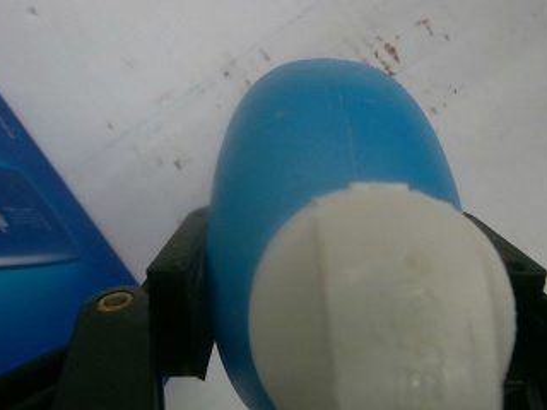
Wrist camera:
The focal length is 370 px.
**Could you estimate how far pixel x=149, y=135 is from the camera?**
~27.7 cm

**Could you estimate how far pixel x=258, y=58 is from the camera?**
~27.7 cm

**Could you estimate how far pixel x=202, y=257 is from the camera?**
~8.4 cm

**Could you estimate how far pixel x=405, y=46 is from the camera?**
~27.5 cm

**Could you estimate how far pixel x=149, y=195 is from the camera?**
~27.7 cm

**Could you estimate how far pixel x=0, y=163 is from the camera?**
~21.9 cm

